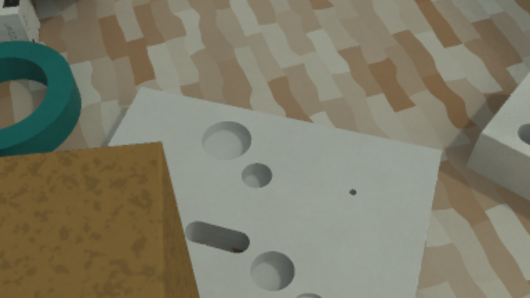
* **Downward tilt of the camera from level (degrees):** 51
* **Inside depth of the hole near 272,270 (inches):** 0.5
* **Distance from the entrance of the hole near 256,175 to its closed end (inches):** 0.5
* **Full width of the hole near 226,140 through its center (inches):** 1.4
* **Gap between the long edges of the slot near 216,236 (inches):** 0.6
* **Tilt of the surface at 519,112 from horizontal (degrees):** 0
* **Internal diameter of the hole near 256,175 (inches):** 0.8
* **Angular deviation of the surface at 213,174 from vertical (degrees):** 90
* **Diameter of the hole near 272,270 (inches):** 1.0
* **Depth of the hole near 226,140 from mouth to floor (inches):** 0.4
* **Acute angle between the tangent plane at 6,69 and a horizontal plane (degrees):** 90
